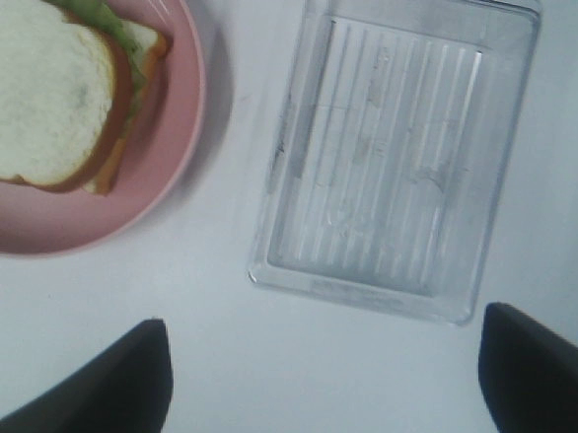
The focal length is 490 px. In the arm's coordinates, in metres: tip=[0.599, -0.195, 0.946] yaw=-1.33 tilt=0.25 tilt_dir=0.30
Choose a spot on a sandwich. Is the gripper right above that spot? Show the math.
Sandwich: pixel (77, 63)
Where the gripper would land: (313, 228)
Gap right in the image ≈ -0.127 m
Gap up in the image ≈ 0.095 m
Image right, in the arm's axes = (cos(yaw), sin(yaw)) = (cos(-1.33), sin(-1.33)) = (0.238, -0.971)
Image up, in the arm's axes = (-sin(yaw), cos(yaw)) = (0.971, 0.238)
Move = gap right * image right + gap up * image up = -0.127 * (0.238, -0.971) + 0.095 * (0.971, 0.238) = (0.062, 0.146) m
Goal = tip + move = (0.599, -0.195) + (0.062, 0.146) = (0.661, -0.049) m
Length of the move = sqrt(0.062^2 + 0.146^2) = 0.159 m
Lined up (within 0.02 m)? 0.159 >= 0.02, so no
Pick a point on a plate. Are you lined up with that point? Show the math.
Plate: pixel (40, 222)
Where the gripper would land: (313, 228)
Gap right in the image ≈ -0.171 m
Gap up in the image ≈ 0.004 m
Image right, in the arm's axes = (cos(yaw), sin(yaw)) = (cos(-1.33), sin(-1.33)) = (0.238, -0.971)
Image up, in the arm's axes = (-sin(yaw), cos(yaw)) = (0.971, 0.238)
Move = gap right * image right + gap up * image up = -0.171 * (0.238, -0.971) + 0.004 * (0.971, 0.238) = (-0.037, 0.167) m
Goal = tip + move = (0.599, -0.195) + (-0.037, 0.167) = (0.562, -0.028) m
Length of the move = sqrt((-0.037)^2 + 0.167^2) = 0.171 m
Lined up (within 0.02 m)? 0.171 >= 0.02, so no
